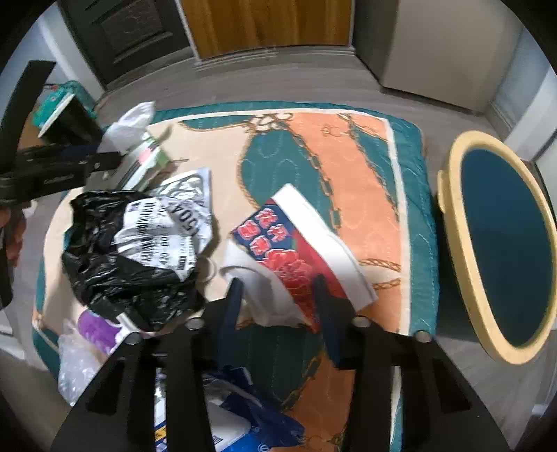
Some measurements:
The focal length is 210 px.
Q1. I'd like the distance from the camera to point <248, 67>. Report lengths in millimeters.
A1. 665 millimeters

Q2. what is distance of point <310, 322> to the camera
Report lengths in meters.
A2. 0.126 meters

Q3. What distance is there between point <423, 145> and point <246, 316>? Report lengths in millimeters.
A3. 254 millimeters

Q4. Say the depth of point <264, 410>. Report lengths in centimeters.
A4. 8.1 centimeters

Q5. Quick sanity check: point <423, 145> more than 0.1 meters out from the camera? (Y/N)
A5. Y

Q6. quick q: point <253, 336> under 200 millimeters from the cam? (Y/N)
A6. Y

